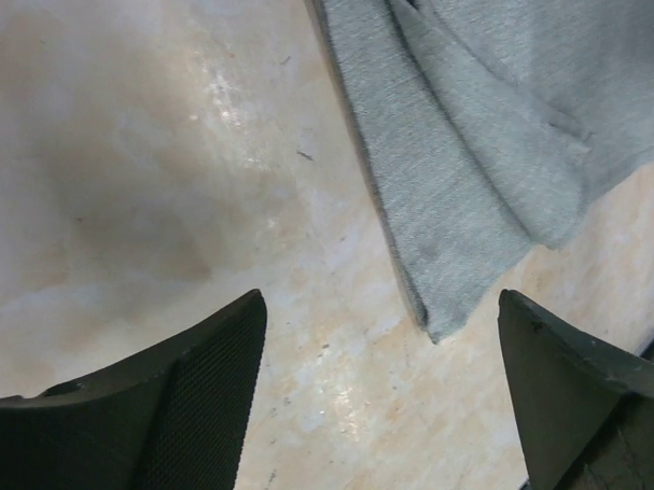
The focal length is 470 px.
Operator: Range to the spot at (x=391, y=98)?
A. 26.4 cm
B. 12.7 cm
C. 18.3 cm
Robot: C
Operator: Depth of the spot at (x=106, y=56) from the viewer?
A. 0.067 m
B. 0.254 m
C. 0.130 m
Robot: C
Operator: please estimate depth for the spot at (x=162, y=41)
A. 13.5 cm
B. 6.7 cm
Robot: A
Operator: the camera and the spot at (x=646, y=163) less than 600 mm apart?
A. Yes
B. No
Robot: A
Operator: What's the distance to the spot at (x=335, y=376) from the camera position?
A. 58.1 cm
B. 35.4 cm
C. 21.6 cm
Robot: C
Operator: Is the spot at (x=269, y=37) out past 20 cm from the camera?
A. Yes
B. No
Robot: B
